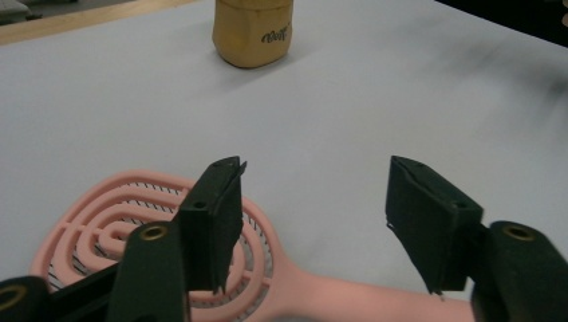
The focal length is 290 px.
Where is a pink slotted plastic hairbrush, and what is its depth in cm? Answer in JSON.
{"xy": [275, 291], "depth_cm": 13.7}
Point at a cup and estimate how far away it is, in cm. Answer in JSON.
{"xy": [253, 22], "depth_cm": 27.0}
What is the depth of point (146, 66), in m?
0.292
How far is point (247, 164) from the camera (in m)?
0.218
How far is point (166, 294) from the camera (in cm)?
5.1
